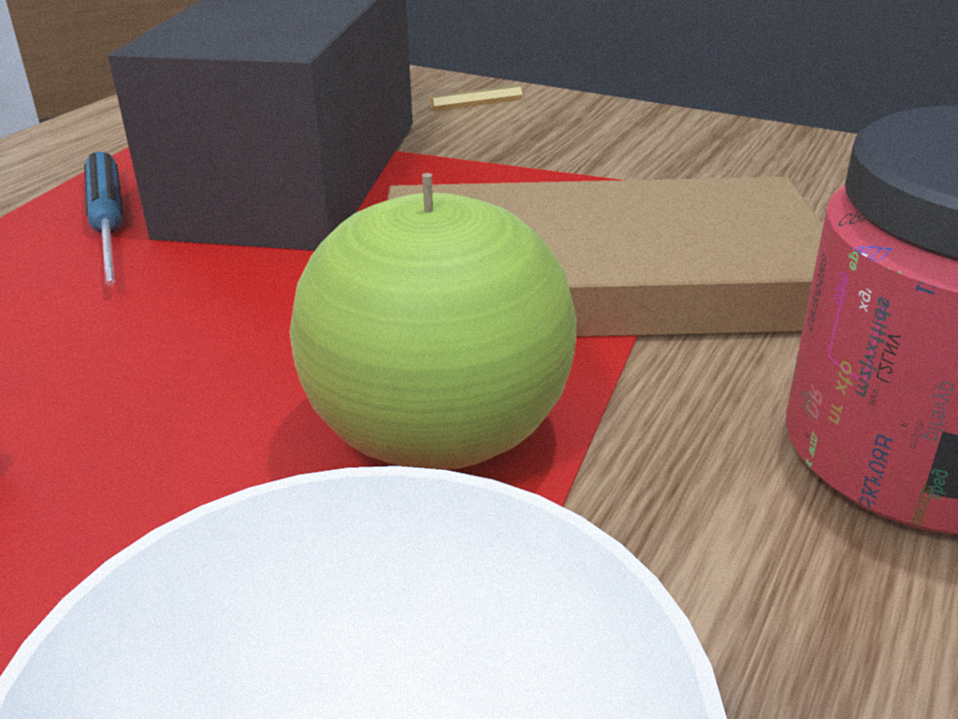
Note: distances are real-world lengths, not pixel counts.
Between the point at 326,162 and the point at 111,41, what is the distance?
126.01 inches

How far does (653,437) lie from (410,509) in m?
0.108

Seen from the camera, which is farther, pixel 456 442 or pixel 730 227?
pixel 730 227

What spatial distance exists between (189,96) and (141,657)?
246mm

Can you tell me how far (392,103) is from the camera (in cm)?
48.3

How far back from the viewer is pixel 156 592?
20.1 cm

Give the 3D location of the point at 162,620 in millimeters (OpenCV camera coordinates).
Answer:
(-66, 55, 202)

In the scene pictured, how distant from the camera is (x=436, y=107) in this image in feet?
1.813

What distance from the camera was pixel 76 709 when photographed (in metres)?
0.183

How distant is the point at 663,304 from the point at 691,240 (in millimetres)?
37

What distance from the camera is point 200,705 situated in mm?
203

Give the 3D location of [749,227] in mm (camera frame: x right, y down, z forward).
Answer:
(104, -50, 369)

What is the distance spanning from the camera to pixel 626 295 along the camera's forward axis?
1.102 ft

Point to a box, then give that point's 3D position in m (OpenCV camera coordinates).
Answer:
[263, 116], at (-0.084, -0.095, 0.375)

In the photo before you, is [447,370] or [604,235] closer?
[447,370]

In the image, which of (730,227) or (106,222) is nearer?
(730,227)

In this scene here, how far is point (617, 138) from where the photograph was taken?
515 millimetres

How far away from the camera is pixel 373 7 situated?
0.437m
